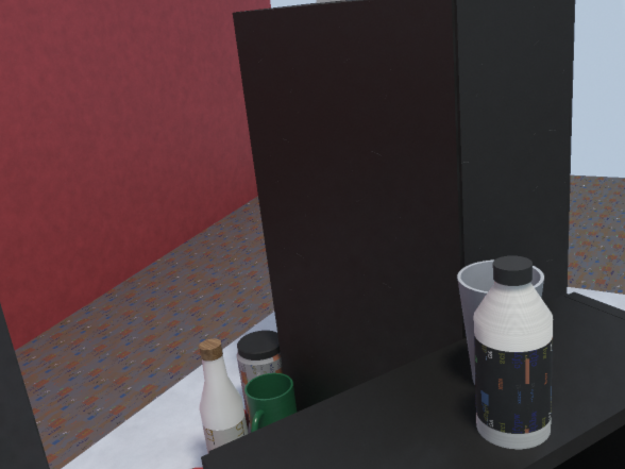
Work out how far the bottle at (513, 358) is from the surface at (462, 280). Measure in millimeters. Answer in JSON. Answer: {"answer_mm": 118}
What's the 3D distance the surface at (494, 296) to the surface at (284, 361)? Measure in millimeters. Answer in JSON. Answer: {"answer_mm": 564}
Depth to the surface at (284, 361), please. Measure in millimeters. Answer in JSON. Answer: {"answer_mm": 1027}
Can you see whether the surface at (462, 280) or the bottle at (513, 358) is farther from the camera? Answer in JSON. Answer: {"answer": "surface at (462, 280)"}
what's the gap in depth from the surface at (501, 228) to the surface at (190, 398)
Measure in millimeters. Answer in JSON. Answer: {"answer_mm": 471}
